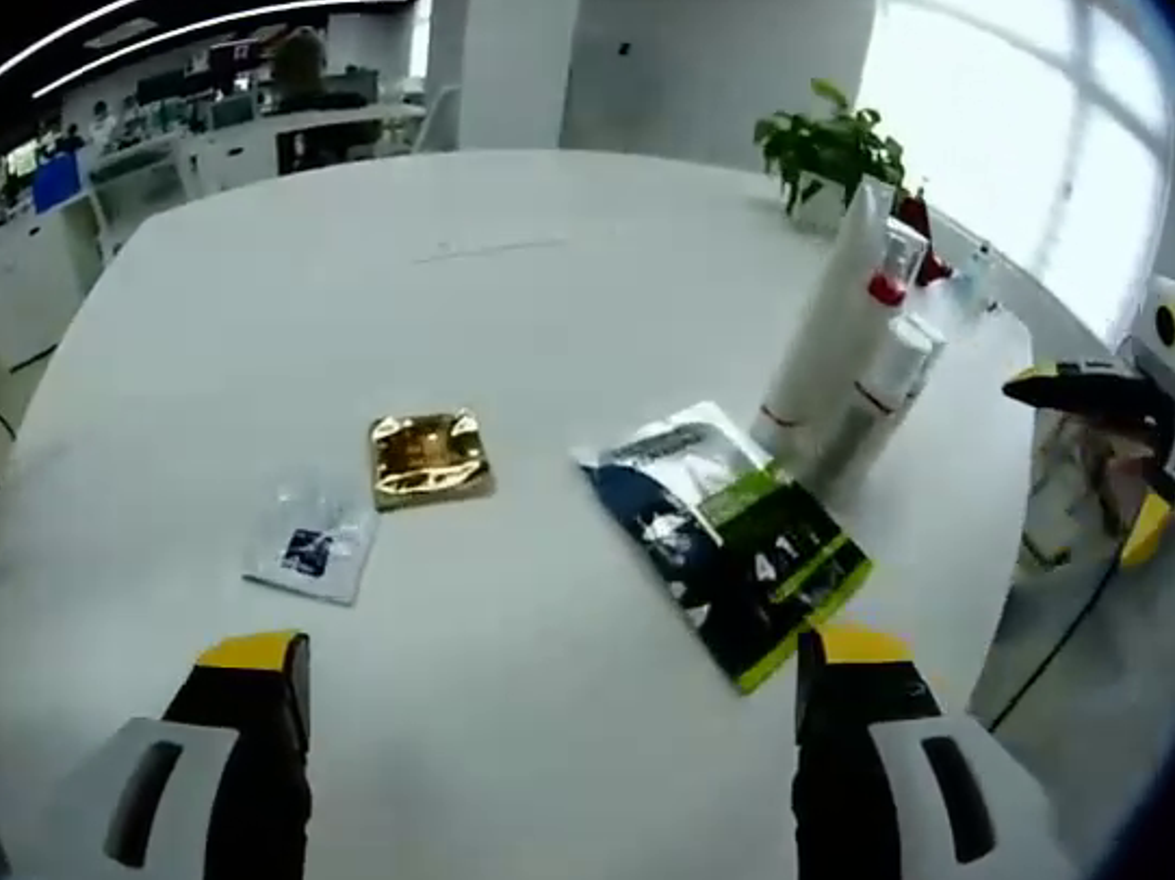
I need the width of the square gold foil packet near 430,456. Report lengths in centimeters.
Approx. 6.3 cm

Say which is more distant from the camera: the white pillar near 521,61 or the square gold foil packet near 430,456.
The white pillar

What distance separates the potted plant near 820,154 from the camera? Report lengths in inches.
Approx. 26.9 in

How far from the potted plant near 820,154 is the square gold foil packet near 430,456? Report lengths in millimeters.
Approx. 943 mm

